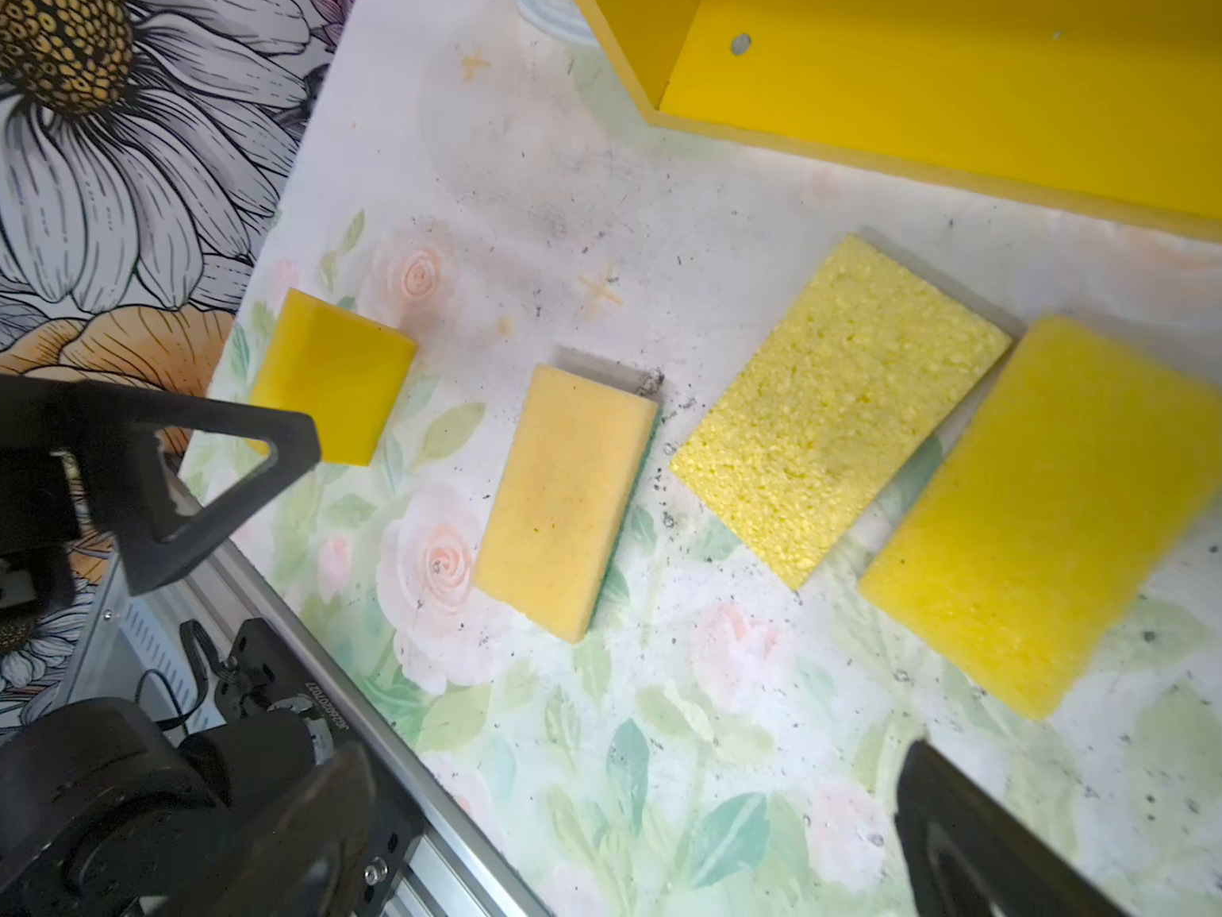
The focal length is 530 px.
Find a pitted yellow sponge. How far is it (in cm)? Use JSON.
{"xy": [843, 410], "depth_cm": 21.7}
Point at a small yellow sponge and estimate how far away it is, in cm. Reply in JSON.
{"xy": [331, 386], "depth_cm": 30.8}
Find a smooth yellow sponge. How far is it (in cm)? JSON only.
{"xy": [1064, 513], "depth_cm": 18.0}
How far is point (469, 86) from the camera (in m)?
0.345
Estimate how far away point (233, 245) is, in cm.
45.8
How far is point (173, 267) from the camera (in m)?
0.432
